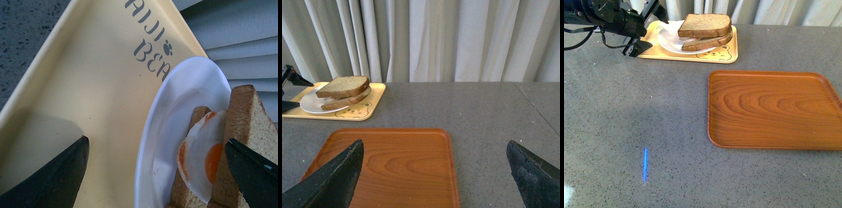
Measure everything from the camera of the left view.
**Question:** Am I closer to the egg at <204, 161> or to the top slice at <243, 126>?
**Answer:** egg

